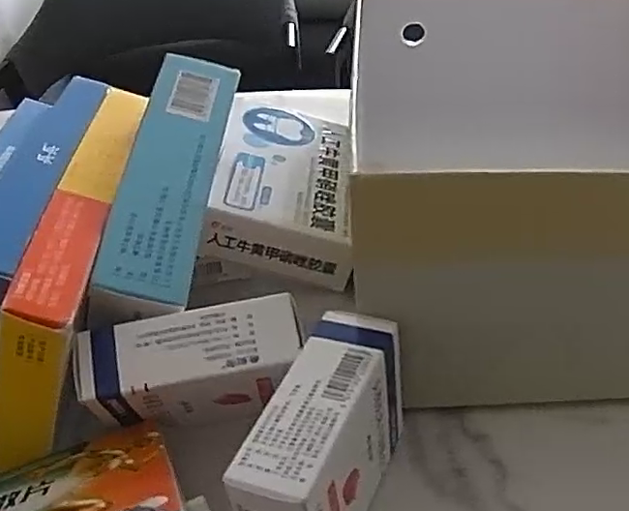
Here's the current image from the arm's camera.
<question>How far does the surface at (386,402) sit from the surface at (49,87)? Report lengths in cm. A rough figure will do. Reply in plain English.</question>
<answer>Around 111 cm.</answer>
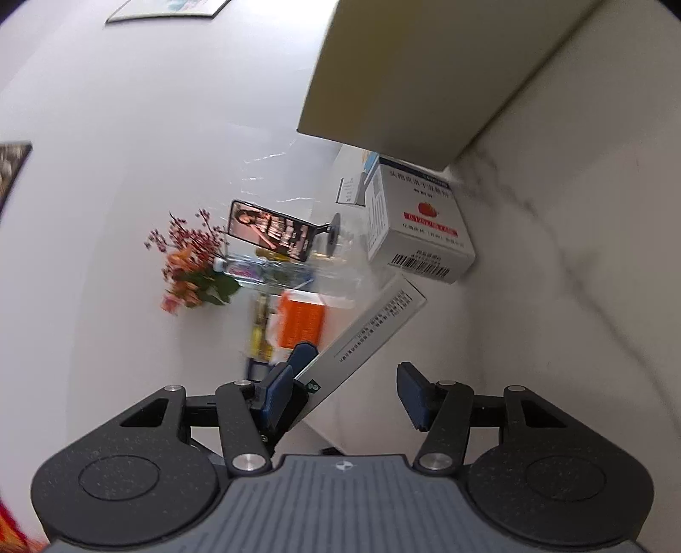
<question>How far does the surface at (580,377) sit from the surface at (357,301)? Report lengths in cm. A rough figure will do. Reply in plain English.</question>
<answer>Around 32 cm.</answer>
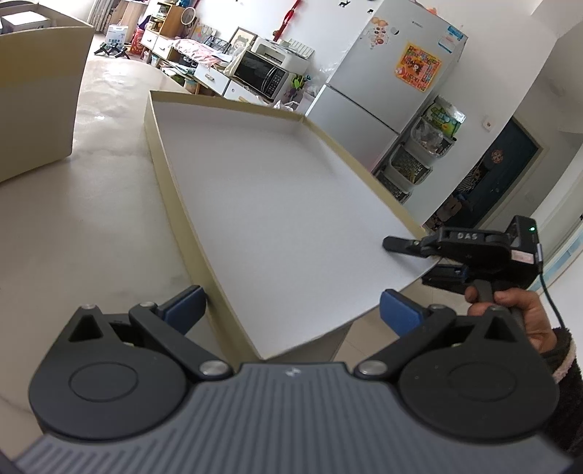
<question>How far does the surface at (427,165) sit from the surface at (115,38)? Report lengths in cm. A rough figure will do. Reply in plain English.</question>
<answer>Around 361 cm.</answer>
